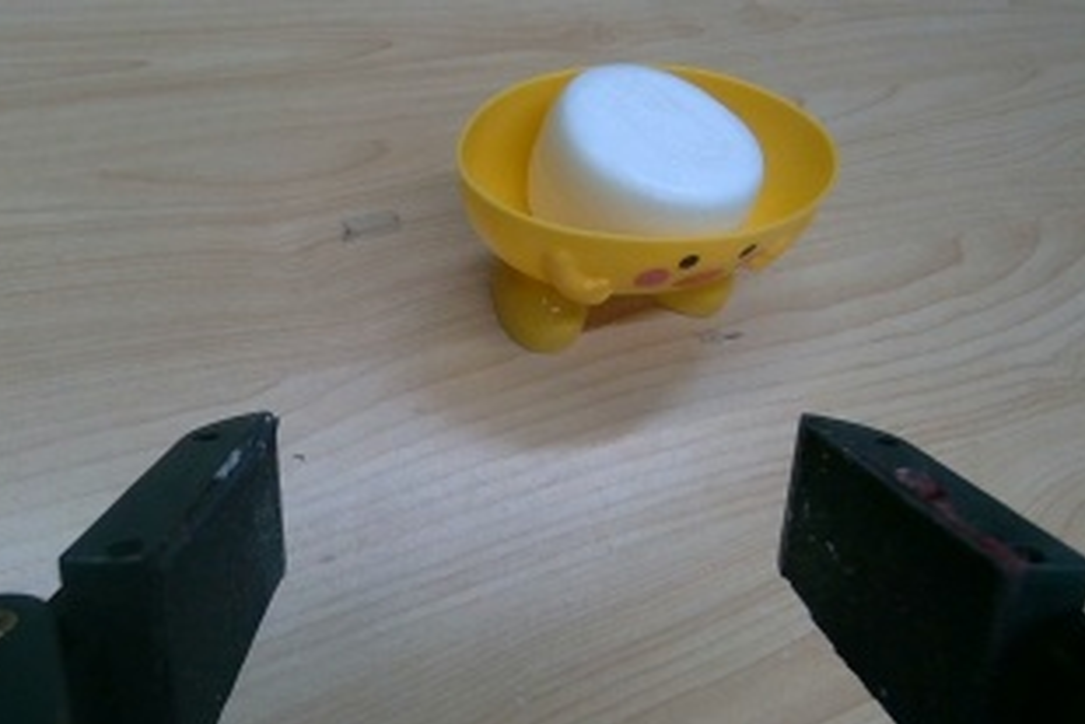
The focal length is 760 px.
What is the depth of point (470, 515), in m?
0.208
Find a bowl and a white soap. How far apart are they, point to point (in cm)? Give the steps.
Bowl: pixel (568, 267), depth ≈ 20.3 cm
White soap: pixel (645, 166), depth ≈ 20.1 cm
Offset across the image ≈ 3.3 cm
Depth offset = 20.3 − 20.1 = 0.2 cm
Total distance = √(offset across the image² + depth offset²) = √(3.3² + 0.2²) = 3.3 cm
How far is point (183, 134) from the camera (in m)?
0.264
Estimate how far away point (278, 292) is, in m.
0.235
